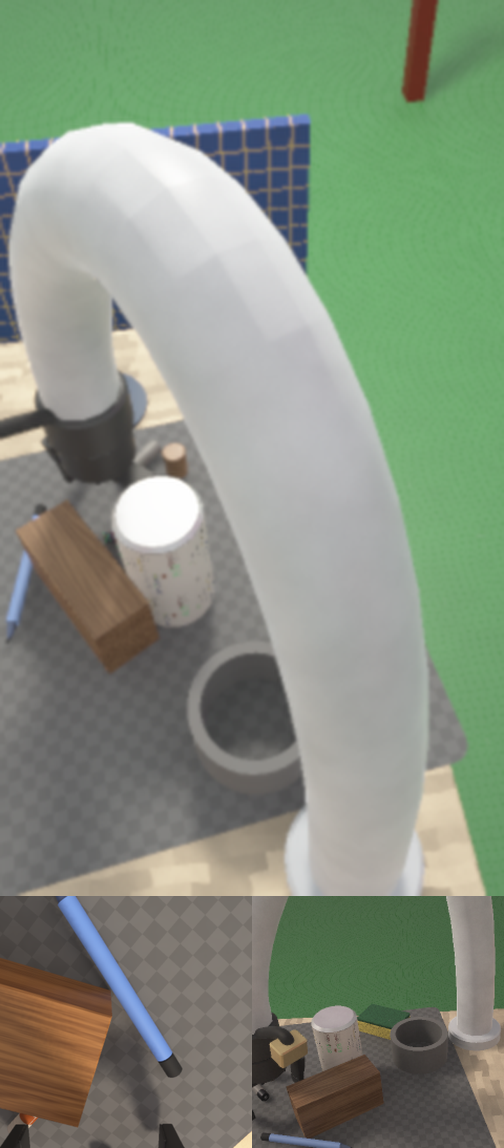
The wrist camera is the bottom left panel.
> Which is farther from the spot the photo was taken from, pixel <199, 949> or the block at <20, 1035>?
Pixel <199, 949>
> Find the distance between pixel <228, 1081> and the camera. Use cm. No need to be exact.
18 centimeters
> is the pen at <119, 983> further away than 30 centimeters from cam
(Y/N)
N
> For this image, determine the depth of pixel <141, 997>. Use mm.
162 millimeters
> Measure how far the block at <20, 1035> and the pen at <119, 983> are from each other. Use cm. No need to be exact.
7 centimeters
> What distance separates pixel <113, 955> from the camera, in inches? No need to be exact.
6 inches
